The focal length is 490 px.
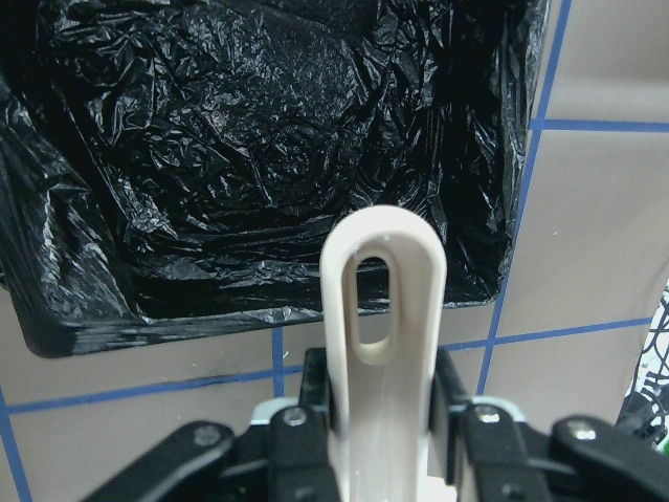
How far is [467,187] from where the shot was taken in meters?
0.37

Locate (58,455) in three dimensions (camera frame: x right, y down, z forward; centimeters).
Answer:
(-25.2, 18.6, 44.9)

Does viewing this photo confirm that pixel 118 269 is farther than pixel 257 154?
No

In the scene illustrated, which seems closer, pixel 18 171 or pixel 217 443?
pixel 217 443

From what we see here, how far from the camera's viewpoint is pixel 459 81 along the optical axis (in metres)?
0.35

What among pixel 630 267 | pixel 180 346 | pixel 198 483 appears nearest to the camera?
pixel 198 483

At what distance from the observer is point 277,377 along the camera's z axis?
48.1cm

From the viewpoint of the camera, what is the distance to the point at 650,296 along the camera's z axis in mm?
585

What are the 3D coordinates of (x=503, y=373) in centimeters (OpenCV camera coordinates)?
(19.7, 14.3, 56.8)

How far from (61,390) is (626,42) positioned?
0.59m

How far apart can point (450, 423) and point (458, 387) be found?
1.0 centimetres

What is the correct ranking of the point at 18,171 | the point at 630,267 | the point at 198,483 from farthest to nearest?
the point at 630,267 > the point at 18,171 > the point at 198,483

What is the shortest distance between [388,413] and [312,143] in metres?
0.26

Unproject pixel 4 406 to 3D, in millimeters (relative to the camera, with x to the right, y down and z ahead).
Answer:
(-277, 130, 415)

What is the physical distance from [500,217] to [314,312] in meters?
0.14

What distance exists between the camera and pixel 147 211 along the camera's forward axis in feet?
1.15

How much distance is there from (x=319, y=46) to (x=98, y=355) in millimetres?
310

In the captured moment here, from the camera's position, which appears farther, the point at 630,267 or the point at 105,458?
the point at 630,267

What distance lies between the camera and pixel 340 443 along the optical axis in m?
0.14

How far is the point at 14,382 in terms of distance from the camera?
408mm

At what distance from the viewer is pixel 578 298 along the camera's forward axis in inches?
21.70

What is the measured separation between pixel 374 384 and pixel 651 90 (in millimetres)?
469

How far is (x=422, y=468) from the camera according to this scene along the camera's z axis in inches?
6.13
